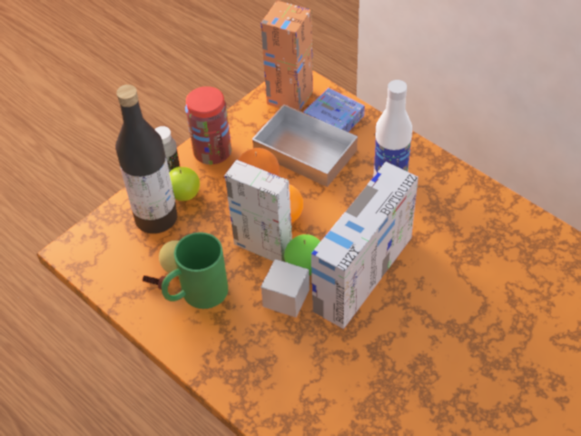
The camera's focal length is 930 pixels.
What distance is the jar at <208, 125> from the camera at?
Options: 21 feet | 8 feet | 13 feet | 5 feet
5 feet

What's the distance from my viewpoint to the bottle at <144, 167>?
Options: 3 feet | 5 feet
5 feet

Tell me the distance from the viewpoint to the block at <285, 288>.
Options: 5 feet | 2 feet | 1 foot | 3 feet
5 feet

